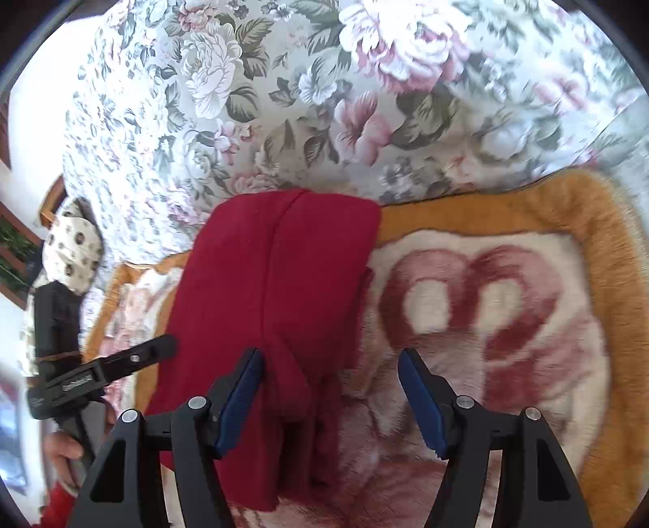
### How far apart, point to point, are the spot at pixel (287, 499) and the spot at pixel (323, 261) (centimetres)?
Roughly 16.5 cm.

### Order the spot at pixel (202, 243) and the spot at pixel (267, 300) by distance to the camera: which is closest?
The spot at pixel (267, 300).

### Answer this for the image: the spot at pixel (164, 358) closer to the camera than the spot at pixel (287, 499)? Return a boolean.
False

### What's the depth to the spot at pixel (414, 109) (centimetres)?
Roughly 16.4 cm.

### Who's farther from the camera here, the spot at pixel (323, 261) or the spot at pixel (310, 83)?
The spot at pixel (310, 83).

